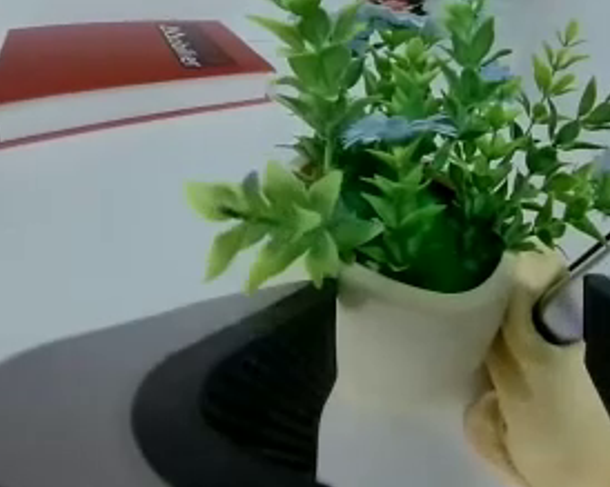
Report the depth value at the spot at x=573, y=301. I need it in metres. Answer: About 0.114 m
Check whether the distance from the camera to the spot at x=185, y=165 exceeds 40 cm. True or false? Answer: False
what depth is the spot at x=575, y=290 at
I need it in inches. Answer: About 4.4 in
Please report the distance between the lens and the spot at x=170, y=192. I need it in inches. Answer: About 9.8 in
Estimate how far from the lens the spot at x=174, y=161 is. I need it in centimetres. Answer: About 27.0 cm
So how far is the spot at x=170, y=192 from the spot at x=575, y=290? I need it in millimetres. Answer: About 247 mm
